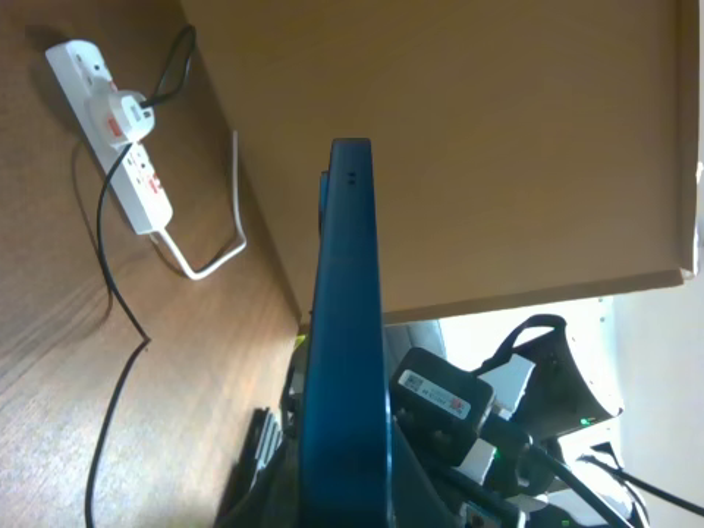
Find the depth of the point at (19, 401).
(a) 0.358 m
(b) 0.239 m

a

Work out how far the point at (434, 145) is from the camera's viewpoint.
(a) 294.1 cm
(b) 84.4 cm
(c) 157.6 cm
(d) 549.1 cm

b

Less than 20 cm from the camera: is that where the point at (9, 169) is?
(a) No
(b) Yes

a

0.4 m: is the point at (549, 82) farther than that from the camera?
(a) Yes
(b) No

a

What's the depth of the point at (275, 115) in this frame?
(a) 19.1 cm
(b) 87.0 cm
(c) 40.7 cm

b

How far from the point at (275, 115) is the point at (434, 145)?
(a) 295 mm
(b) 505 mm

a

